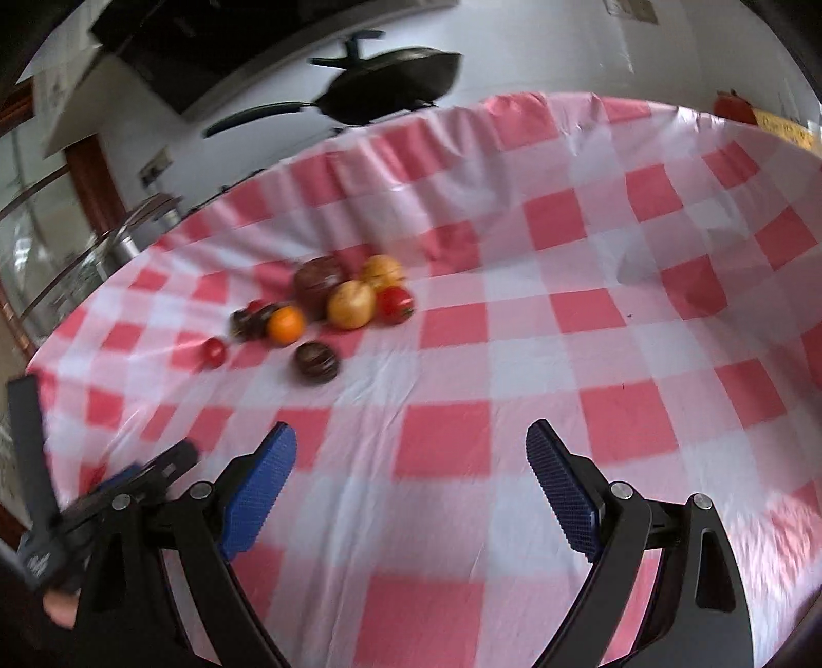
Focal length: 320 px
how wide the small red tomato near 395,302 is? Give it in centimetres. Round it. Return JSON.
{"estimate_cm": 3}
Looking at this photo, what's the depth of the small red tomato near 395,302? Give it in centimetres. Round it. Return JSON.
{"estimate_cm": 28}
